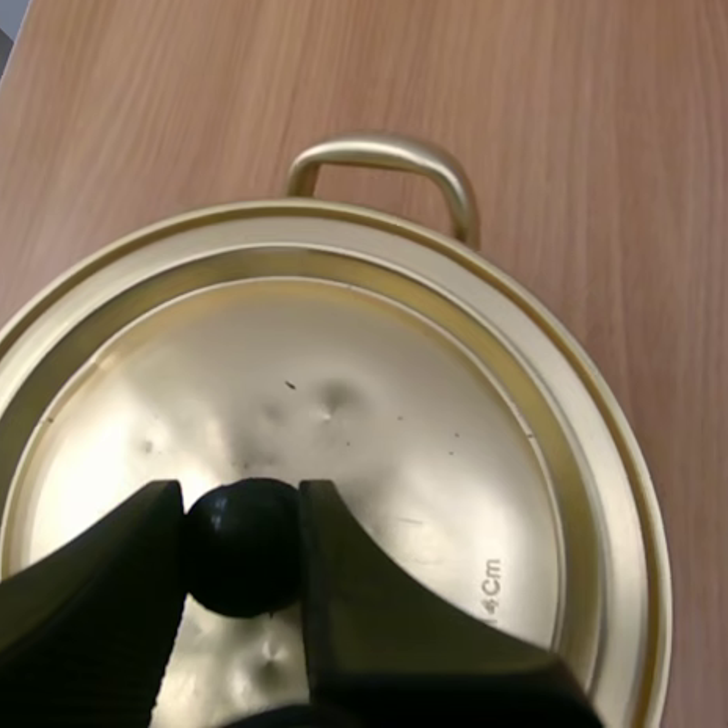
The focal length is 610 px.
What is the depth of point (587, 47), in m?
0.240
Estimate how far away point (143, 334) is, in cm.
15.1
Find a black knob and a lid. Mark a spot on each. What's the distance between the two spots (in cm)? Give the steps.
Black knob: pixel (242, 527), depth ≈ 11.5 cm
Lid: pixel (291, 339), depth ≈ 14.6 cm
Gap in the image plane ≈ 3.7 cm
Depth gap = 14.6 - 11.5 = 3.1 cm
Distance = √(gap in the image plane² + depth gap²) = √(3.7² + 3.1²) = 4.8 cm
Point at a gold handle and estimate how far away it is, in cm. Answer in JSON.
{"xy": [367, 151], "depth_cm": 14.6}
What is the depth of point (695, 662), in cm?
17.6
